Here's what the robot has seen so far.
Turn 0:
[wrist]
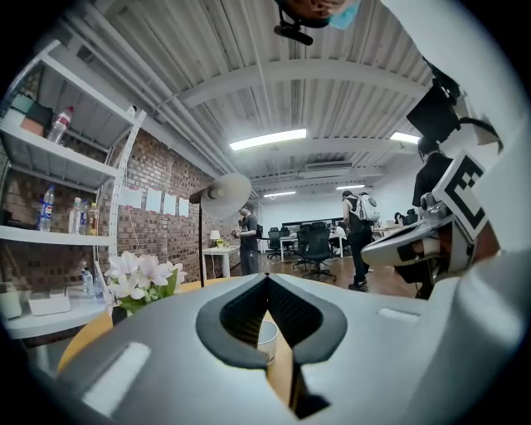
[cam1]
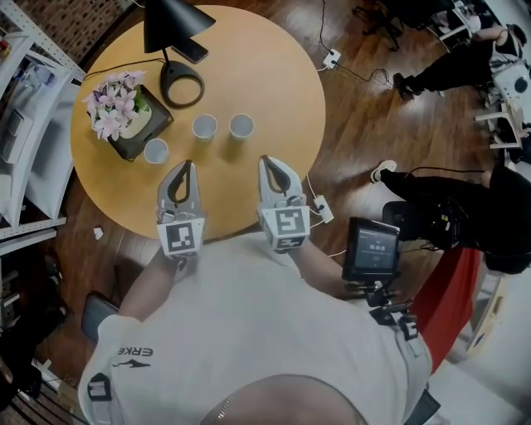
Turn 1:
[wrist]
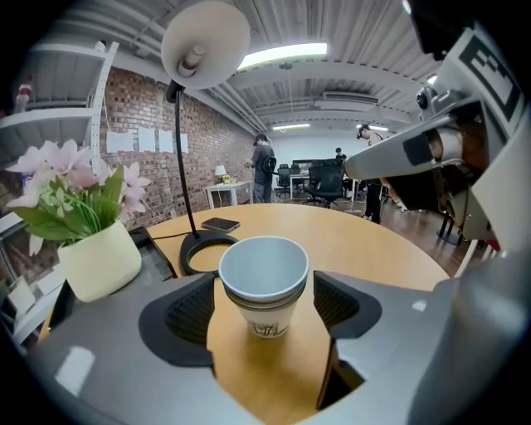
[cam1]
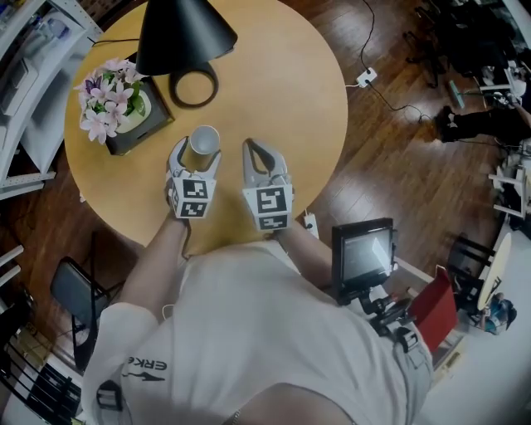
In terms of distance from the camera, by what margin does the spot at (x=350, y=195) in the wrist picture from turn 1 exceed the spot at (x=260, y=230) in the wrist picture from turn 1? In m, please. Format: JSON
{"result_m": 2.89}
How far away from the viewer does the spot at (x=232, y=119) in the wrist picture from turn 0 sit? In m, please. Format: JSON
{"result_m": 1.84}
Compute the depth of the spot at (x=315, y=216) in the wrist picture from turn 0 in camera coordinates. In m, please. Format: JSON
{"result_m": 4.68}
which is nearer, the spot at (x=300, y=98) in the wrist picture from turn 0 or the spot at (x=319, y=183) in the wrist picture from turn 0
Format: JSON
{"result": "spot at (x=300, y=98) in the wrist picture from turn 0"}
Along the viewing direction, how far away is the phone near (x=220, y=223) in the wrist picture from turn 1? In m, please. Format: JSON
{"result_m": 0.43}
